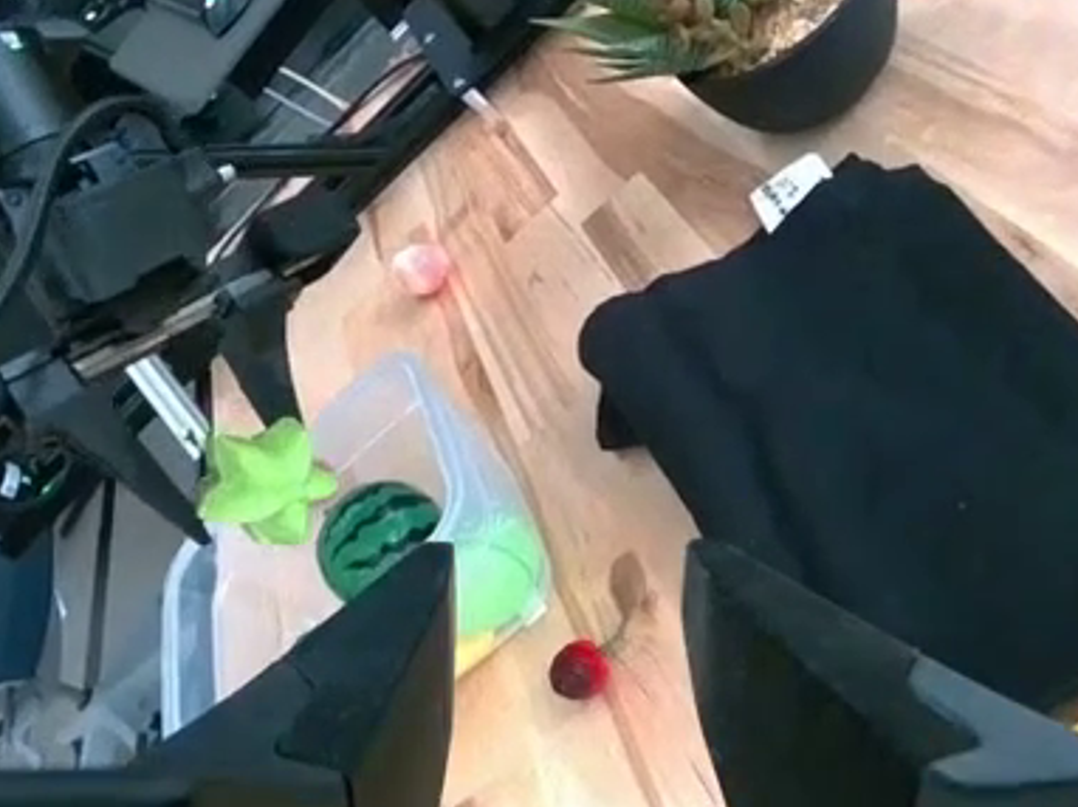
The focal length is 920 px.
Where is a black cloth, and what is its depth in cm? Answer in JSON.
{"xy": [901, 433], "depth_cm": 30.8}
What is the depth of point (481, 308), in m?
0.54
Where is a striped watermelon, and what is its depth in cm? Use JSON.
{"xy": [379, 523], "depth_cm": 40.3}
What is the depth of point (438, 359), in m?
0.54
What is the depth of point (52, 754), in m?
1.72
